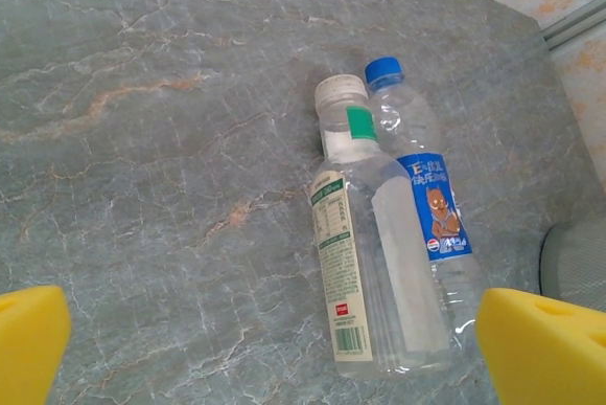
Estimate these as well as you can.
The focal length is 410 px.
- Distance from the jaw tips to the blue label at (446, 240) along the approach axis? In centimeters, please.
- about 16cm
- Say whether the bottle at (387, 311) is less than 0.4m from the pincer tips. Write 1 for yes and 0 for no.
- 1
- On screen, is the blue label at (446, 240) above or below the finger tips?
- above
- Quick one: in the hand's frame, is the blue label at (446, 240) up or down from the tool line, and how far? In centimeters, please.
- down: 10cm
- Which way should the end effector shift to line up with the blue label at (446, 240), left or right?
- right
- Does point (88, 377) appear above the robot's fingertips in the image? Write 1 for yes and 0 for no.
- 0
